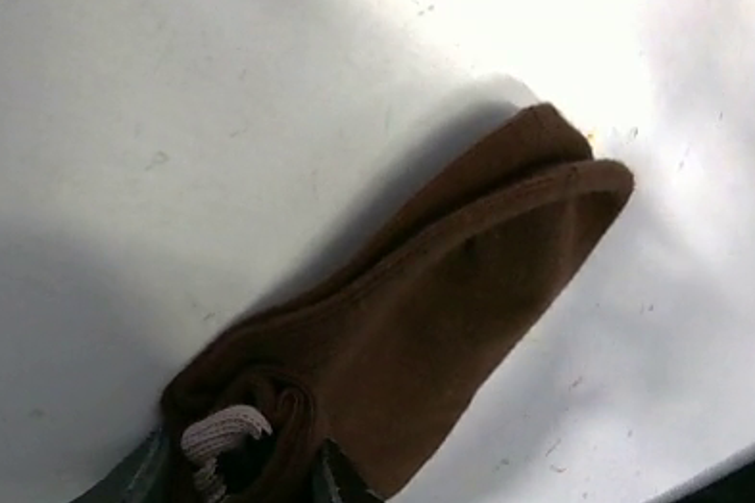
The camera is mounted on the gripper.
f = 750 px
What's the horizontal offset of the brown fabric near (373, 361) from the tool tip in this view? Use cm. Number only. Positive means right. 2.8
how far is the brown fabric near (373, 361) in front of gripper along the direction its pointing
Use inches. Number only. 1.1
